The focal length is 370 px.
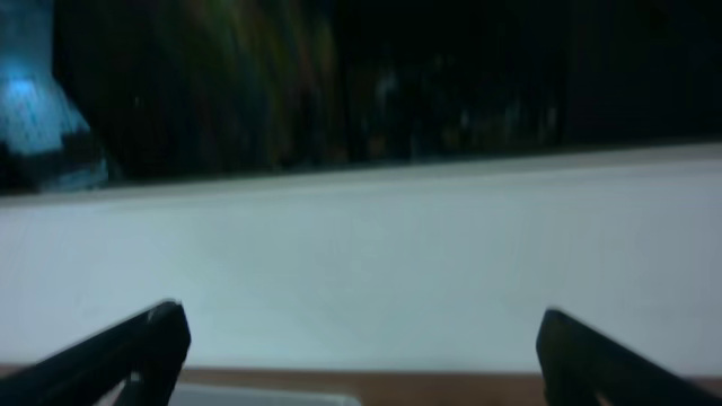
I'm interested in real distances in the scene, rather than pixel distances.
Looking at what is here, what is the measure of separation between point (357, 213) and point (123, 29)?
49.4 centimetres

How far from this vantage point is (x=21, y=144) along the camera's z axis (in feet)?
2.323

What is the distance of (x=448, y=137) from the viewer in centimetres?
57.8

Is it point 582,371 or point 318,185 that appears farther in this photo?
point 318,185

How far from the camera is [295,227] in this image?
60.5 centimetres

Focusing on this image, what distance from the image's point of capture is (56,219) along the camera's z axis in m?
0.683

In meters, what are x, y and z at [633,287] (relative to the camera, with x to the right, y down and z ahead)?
(0.422, 0.131, 0.555)

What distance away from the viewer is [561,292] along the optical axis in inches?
22.65

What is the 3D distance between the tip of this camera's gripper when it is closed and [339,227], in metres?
0.498

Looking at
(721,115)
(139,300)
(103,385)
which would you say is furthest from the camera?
(139,300)

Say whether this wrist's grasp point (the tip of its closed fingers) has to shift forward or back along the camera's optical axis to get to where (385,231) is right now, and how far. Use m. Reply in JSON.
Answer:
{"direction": "forward", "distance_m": 0.488}

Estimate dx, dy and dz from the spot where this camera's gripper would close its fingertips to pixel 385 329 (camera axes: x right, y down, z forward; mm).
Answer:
(49, 192, 550)

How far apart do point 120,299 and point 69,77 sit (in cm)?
42.7

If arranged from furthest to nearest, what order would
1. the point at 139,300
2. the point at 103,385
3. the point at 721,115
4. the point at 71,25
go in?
the point at 139,300 > the point at 71,25 > the point at 721,115 > the point at 103,385

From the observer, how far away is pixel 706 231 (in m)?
0.511

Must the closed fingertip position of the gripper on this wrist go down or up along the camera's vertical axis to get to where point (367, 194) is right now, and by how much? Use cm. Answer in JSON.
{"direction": "up", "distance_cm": 4.6}

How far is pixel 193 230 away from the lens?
64.0cm

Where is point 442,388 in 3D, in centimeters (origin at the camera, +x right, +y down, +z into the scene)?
(14.8, 32.6, 63.4)

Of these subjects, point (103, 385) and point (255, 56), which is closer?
point (103, 385)

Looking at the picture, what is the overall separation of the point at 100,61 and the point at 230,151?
0.269 metres

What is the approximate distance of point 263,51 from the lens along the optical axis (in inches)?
22.83

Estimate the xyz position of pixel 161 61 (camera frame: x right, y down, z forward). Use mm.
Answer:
(-329, -235, 610)

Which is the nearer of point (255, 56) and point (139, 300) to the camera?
point (255, 56)

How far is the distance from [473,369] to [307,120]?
52.3cm

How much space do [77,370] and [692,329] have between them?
77.5 cm

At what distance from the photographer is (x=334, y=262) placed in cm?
61.4

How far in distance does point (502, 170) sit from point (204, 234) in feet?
1.642
